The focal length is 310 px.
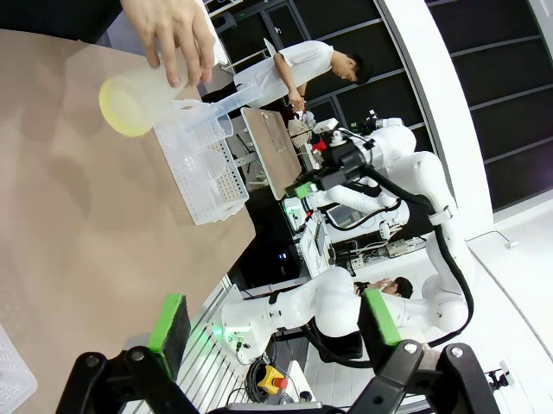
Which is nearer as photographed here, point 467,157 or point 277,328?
point 277,328

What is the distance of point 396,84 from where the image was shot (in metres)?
4.031

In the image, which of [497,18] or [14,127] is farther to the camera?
[497,18]

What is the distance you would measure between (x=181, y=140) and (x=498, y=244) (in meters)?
4.203

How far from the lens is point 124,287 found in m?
0.438

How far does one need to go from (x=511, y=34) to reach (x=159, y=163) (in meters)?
5.137

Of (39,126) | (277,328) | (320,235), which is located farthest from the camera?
(320,235)

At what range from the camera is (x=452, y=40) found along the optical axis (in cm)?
340.8

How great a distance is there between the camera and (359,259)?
444.6cm

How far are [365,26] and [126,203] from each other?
15.161ft

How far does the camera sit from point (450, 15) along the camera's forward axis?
329.5cm

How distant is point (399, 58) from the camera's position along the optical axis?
3908mm

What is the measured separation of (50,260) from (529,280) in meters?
3.724

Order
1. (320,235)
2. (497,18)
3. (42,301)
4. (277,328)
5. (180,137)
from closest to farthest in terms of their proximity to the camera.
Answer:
(42,301), (180,137), (277,328), (320,235), (497,18)

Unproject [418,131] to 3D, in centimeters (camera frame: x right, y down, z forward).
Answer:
(208.9, -119.0, 414.9)

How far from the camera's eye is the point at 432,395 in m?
0.095

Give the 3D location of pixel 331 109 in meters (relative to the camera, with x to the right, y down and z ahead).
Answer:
(0.812, -1.501, 4.351)

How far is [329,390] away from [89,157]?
9.494 ft

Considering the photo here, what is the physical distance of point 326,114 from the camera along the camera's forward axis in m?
4.389

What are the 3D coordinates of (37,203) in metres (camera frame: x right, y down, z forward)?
(-0.312, -0.012, 0.327)

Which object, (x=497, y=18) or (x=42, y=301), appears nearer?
(x=42, y=301)

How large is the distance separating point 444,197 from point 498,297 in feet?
9.482

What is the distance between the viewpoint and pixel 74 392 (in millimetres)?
73
